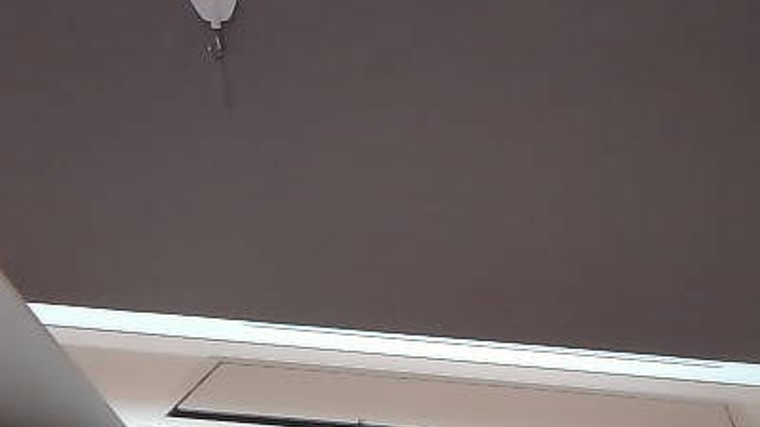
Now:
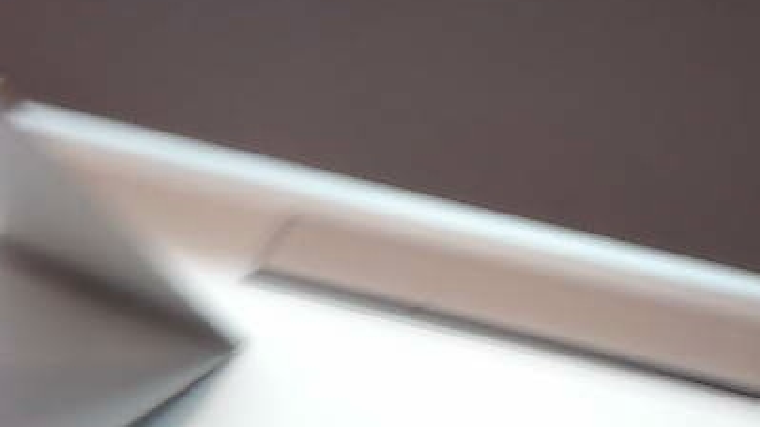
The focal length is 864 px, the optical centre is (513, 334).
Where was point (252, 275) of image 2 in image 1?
[170, 416]
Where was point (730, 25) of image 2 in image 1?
[628, 108]
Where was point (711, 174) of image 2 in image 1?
[638, 258]
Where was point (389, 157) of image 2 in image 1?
[313, 290]
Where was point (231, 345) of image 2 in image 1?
out of view
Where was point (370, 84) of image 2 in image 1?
[287, 218]
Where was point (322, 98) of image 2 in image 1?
[240, 239]
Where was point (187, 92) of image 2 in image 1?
[100, 254]
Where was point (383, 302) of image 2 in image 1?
[318, 422]
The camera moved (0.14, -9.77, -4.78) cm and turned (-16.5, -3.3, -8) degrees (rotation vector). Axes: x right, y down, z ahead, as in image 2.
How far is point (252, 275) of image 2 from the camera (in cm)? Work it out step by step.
In image 1: (170, 416)
Lens distortion: small
Without the rotation = (170, 416) rotated by (16.5, 3.3, 8) degrees = (229, 121)
Disparity in y = 121 − 275 = -154 px
Pixels from centre = 121 − 334 = -213 px
Depth = (focal length × move down − pixels from centre × move ahead) / disparity = (864 × (-9.77) − (-213) × (-4.78)) / (-154) = (-8441.28 − 1018.14) / (-154) = -9459.42 / (-154) = 61.4 cm
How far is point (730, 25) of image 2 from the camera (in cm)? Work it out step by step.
In image 1: (628, 108)
Lens distortion: small
Without the rotation = (628, 108) rotated by (16.5, 3.3, 8) degrees = (751, -166)
Disparity in y = -166 − 25 = -191 px
Pixels from centre = -166 − 334 = -500 px
Depth = (focal length × move down − pixels from centre × move ahead) / disparity = (864 × (-9.77) − (-500) × (-4.78)) / (-191) = (-8441.28 − 2390) / (-191) = -10831.28 / (-191) = 56.7 cm
